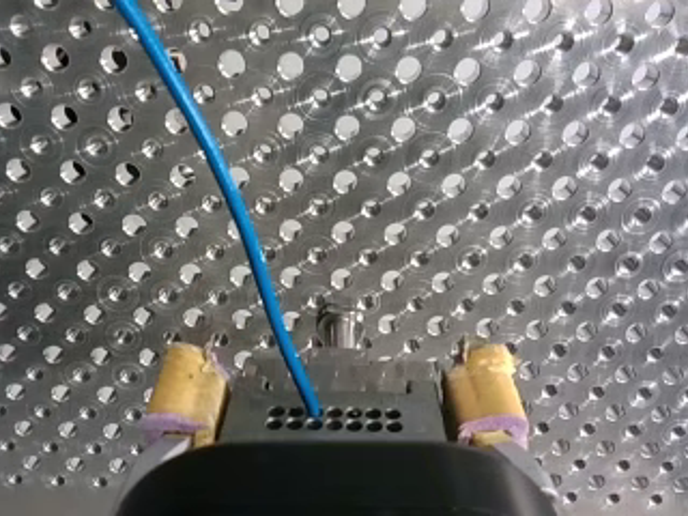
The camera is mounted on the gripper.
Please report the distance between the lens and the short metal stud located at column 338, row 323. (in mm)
256 mm
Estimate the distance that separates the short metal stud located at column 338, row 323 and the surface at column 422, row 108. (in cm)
8.8 cm
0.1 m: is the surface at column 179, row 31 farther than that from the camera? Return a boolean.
true
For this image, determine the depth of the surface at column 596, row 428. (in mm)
285 mm
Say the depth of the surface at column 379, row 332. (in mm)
263 mm
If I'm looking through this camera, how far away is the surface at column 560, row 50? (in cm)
21.8 cm
